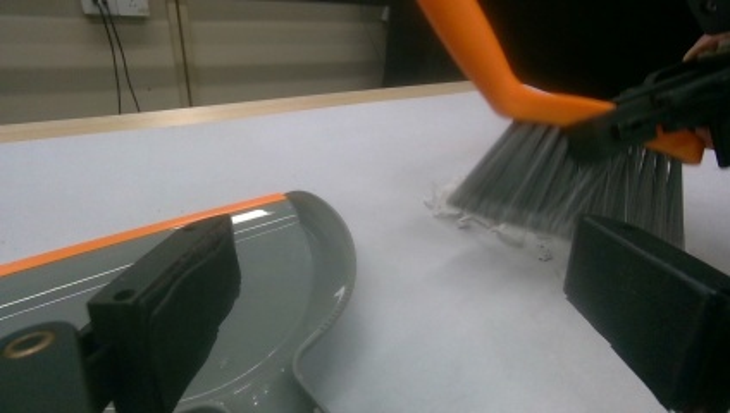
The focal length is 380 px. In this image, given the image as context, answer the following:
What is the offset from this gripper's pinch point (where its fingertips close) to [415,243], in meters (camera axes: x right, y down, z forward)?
(0.025, 0.018, 0.144)

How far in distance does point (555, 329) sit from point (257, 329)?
16.1cm

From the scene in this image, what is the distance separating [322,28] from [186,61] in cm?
56.9

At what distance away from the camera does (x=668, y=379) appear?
0.060 m

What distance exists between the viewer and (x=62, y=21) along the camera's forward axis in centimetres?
104.8

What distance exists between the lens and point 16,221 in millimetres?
228

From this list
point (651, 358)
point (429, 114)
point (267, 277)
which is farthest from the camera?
point (429, 114)

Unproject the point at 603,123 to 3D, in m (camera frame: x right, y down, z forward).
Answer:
(0.123, -0.043, 0.192)

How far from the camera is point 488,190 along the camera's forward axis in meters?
0.225

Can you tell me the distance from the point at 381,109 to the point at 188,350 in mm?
436

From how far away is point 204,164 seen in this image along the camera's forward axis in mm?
311

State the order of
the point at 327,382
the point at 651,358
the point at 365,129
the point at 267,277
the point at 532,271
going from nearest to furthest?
the point at 651,358 → the point at 327,382 → the point at 267,277 → the point at 532,271 → the point at 365,129

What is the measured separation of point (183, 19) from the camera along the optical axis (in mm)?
1239

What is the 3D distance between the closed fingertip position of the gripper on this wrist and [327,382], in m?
0.092

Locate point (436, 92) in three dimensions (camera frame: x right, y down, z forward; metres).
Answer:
(0.119, -0.193, 0.628)

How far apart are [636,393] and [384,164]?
242 millimetres

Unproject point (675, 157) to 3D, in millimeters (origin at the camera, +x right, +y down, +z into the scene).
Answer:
(175, -28, 209)

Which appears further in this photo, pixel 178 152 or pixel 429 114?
pixel 429 114

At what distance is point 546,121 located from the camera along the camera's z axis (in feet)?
0.675

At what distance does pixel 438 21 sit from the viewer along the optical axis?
0.693 ft

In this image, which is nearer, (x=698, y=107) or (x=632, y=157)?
(x=698, y=107)

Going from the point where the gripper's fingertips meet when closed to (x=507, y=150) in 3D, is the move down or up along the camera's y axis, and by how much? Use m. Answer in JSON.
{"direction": "up", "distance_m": 0.040}

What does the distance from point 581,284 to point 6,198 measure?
328 mm

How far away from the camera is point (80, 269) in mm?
197

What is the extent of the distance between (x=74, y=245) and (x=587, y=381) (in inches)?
11.28

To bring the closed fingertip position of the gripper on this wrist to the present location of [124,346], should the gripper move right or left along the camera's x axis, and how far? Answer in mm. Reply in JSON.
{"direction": "left", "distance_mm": 49}
